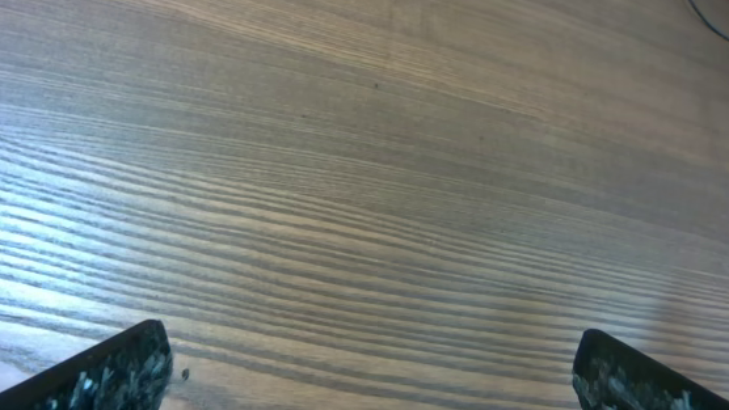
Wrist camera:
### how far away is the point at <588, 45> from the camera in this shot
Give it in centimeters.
43.8 centimeters or so.

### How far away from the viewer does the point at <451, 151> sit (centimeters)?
Its depth is about 33.6 centimeters.

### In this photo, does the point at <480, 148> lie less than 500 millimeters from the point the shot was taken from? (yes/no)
Yes.

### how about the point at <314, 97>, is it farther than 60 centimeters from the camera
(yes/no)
No.

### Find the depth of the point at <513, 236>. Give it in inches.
About 12.7 inches from the camera.

